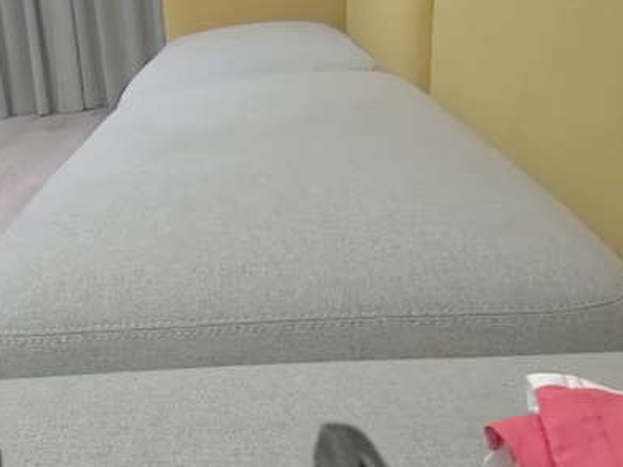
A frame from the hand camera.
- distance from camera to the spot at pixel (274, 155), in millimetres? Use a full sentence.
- The camera is separated from the spot at pixel (274, 155) by 866 millimetres.
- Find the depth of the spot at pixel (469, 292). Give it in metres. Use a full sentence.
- Looking through the camera, the spot at pixel (469, 292) is about 0.580 metres away.
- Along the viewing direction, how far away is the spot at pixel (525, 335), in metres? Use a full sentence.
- Measured from the camera, the spot at pixel (525, 335) is 0.566 metres away.
